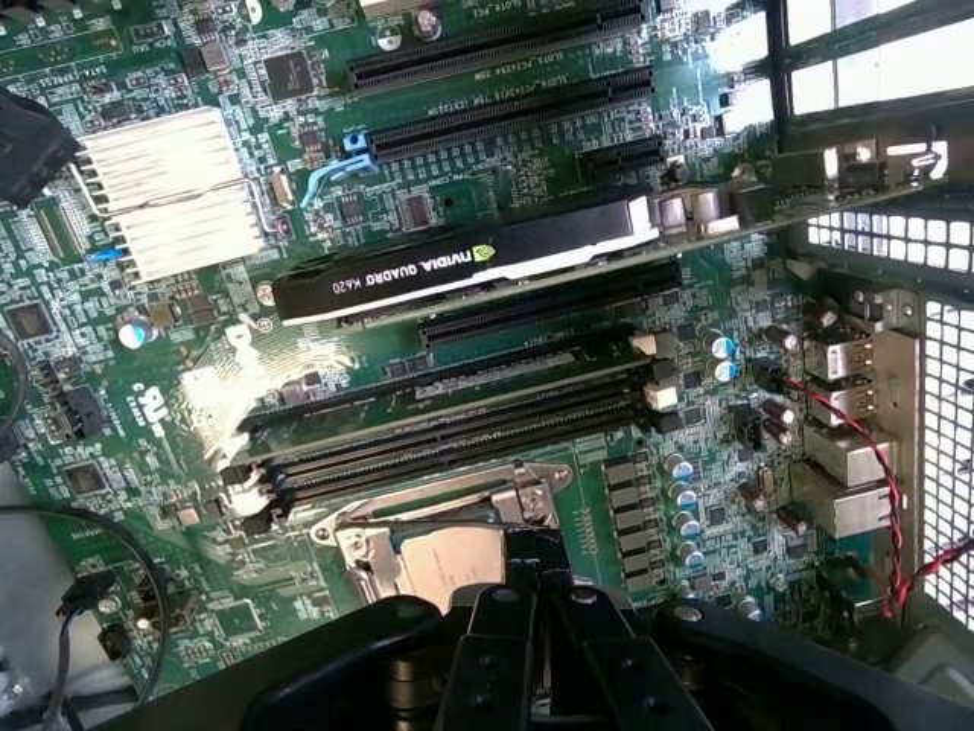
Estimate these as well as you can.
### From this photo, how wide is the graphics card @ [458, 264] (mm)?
13 millimeters

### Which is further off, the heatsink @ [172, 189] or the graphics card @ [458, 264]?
the heatsink

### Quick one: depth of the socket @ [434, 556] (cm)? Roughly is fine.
23 centimeters

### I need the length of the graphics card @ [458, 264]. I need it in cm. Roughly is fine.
9 centimeters

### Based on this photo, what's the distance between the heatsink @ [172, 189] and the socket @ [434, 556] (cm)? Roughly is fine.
15 centimeters

